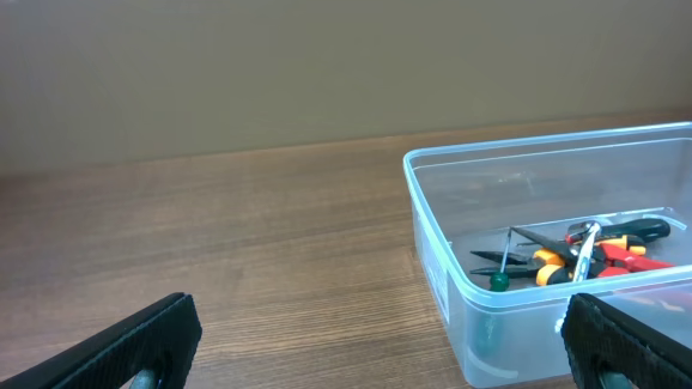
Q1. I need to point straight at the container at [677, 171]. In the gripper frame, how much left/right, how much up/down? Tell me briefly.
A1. Move 302 millimeters right and 100 millimeters down.

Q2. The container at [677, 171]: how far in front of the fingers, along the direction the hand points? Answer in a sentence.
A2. The forward distance from the fingertips along the approach axis to the container at [677, 171] is 288 millimeters.

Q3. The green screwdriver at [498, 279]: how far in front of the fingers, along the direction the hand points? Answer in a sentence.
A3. The forward distance from the fingertips along the approach axis to the green screwdriver at [498, 279] is 174 millimeters.

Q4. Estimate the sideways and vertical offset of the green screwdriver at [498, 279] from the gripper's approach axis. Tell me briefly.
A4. It's 93 millimeters right and 142 millimeters down.

